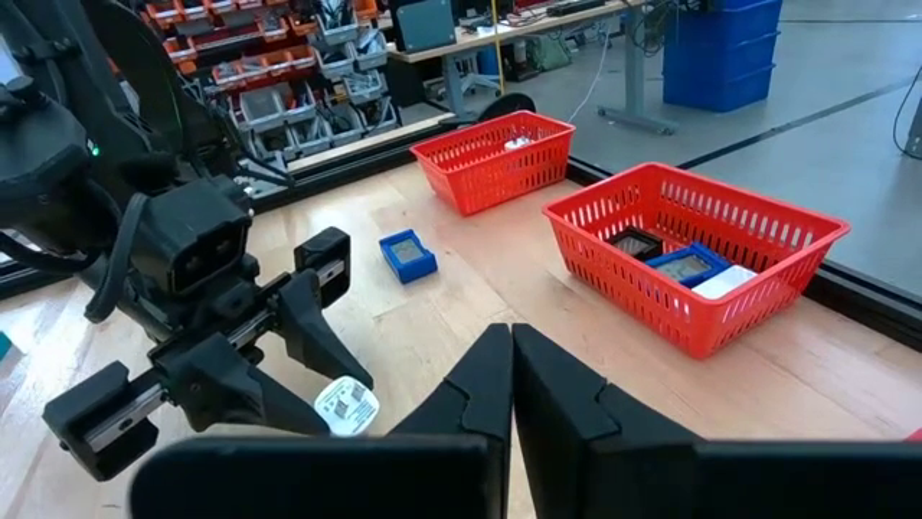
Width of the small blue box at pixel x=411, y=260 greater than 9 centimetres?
no

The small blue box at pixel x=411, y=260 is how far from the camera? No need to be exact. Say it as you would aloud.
forty centimetres

